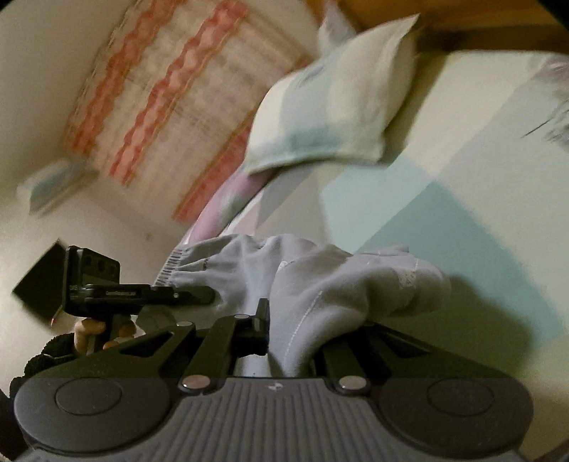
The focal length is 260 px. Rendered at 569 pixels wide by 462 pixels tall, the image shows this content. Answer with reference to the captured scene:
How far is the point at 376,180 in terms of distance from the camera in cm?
39.1

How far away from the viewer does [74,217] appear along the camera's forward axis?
86.80 inches

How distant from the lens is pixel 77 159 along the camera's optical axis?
2400mm

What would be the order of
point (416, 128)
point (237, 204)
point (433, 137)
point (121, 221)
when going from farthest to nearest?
point (121, 221) > point (237, 204) > point (416, 128) > point (433, 137)

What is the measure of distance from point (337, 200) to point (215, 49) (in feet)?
7.72

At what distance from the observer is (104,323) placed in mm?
242

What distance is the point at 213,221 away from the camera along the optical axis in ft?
3.67

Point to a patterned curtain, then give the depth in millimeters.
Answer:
[160, 92], 2118 millimeters

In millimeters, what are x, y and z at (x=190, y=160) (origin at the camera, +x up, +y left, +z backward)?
(870, 887, -2526)

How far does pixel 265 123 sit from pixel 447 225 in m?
0.69

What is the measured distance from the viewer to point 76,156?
7.946ft

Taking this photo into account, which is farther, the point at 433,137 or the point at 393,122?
the point at 393,122

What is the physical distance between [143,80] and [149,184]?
45.86 inches

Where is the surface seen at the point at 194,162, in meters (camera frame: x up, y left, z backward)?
(0.843, 0.842, -2.537)

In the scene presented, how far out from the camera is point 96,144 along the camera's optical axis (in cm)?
237.1

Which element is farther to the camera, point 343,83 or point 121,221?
point 121,221

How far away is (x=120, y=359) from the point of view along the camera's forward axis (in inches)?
2.36

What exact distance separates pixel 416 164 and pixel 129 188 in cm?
309.0
